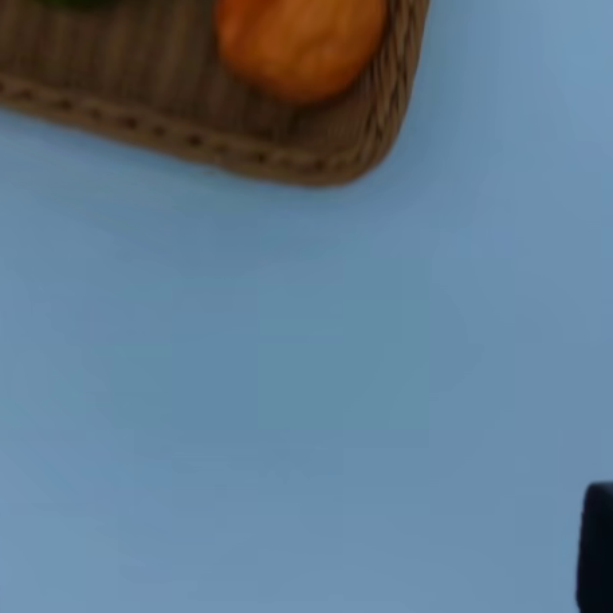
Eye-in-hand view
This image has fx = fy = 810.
From the wrist camera, does the orange near (303, 50) show up left or right of the gripper?
Right.
In the image seen by the wrist camera, must the arm shift upward or downward to aim at the orange near (303, 50)?
Up.
What's the remaining forward stroke to the orange near (303, 50), in millimetres?
247 millimetres.
